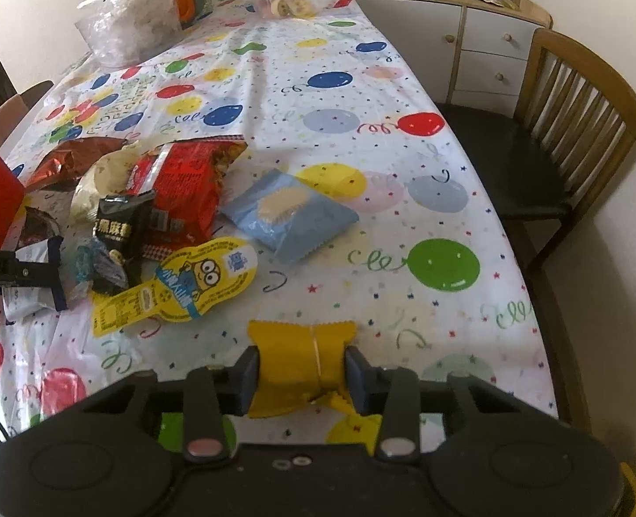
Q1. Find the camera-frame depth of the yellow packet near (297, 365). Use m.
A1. 0.127 metres

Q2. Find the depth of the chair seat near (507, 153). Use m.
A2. 0.740 metres

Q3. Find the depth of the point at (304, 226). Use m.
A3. 0.199 metres

